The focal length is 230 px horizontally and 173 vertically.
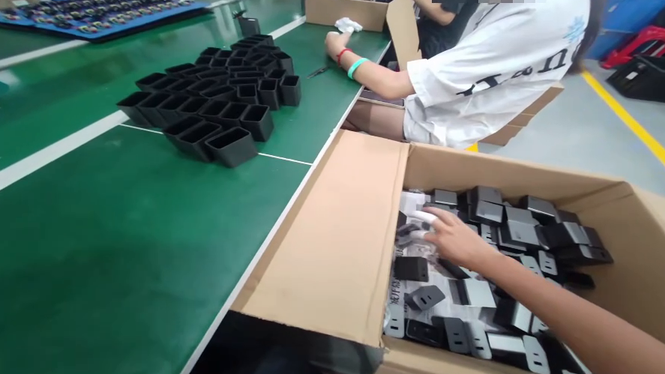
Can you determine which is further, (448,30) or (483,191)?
(448,30)

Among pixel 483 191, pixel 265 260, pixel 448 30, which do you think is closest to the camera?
pixel 265 260

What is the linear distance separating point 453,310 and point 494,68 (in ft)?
2.02

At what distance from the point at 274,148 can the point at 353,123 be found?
475 mm

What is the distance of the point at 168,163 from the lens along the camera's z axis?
13.66 inches

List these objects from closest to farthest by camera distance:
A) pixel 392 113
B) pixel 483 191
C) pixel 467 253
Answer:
pixel 467 253 < pixel 483 191 < pixel 392 113

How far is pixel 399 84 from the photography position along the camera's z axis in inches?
18.80

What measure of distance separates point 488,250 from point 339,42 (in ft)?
2.21

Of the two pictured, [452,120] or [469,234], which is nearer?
[469,234]

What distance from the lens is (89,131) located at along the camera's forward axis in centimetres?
38.9

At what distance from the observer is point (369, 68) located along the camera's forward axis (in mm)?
498

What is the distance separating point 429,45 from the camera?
1214 mm

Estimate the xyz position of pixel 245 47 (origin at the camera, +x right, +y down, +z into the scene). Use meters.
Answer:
(-0.205, -0.435, 0.519)

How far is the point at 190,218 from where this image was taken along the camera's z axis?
29.8cm

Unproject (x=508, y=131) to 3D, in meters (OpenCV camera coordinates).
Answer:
(1.014, -0.422, 1.306)

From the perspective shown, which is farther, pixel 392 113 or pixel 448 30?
pixel 448 30

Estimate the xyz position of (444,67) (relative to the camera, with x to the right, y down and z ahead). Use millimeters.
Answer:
(212, -298, 417)

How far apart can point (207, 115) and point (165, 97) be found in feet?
0.34

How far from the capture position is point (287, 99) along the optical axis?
444 mm

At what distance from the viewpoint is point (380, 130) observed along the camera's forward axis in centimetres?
73.1

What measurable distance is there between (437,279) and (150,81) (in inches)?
29.34

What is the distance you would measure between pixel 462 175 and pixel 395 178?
10.00 inches

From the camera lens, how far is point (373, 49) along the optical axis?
0.69 metres
